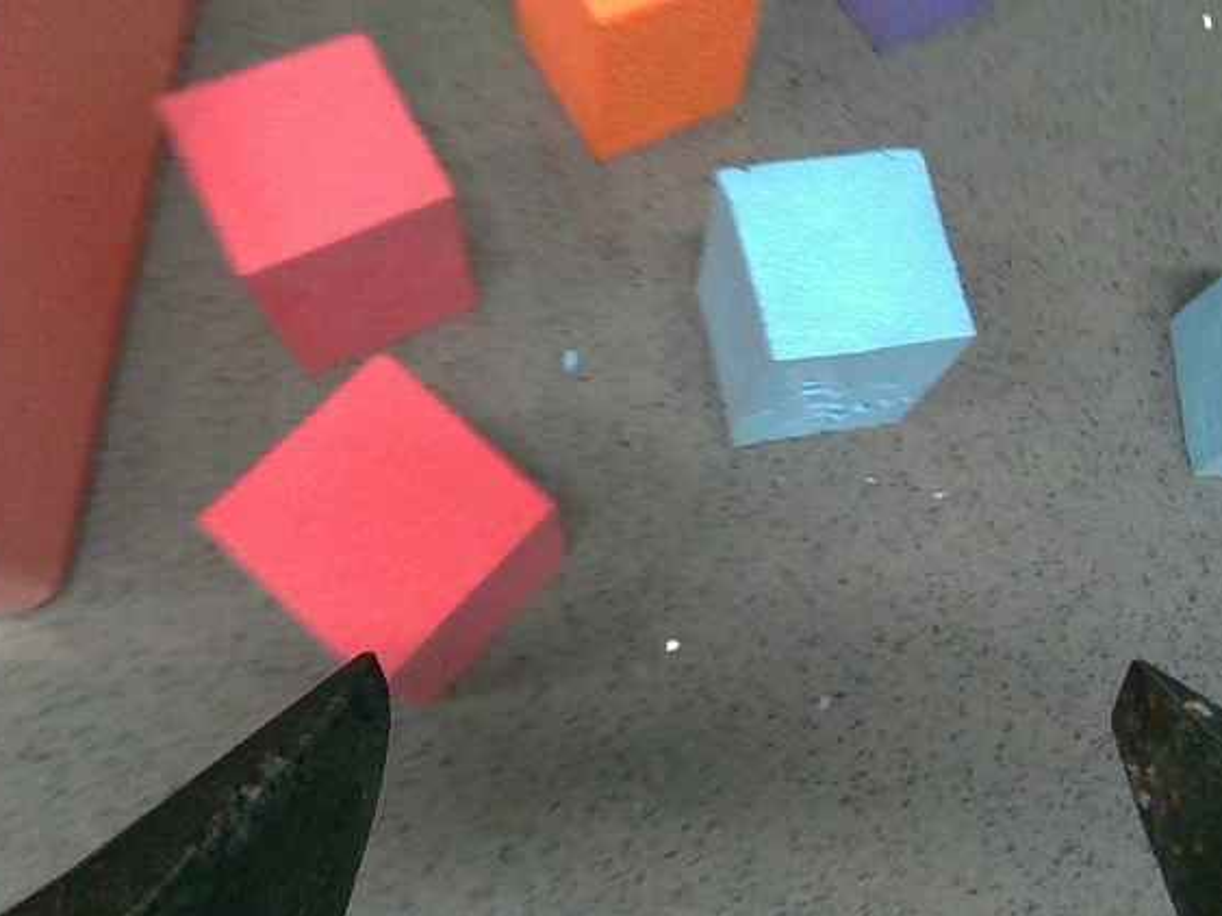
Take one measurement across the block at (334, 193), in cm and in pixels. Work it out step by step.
True span ≈ 6.0 cm
Edges: (224, 247), (428, 149)
Span in the image = √((428 − 224)² + (247 − 149)²) = 226 px
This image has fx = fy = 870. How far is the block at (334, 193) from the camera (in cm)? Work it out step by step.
Distance = focal length × true span / span in the image = 870 × 6.0 / 226 = 23.1 cm
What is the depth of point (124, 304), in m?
0.271
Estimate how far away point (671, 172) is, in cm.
31.3
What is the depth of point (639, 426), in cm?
28.1
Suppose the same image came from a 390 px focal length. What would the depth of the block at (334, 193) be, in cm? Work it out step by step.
Distance = focal length × true span / span in the image = 390 × 6.0 / 226 = 10.4 cm
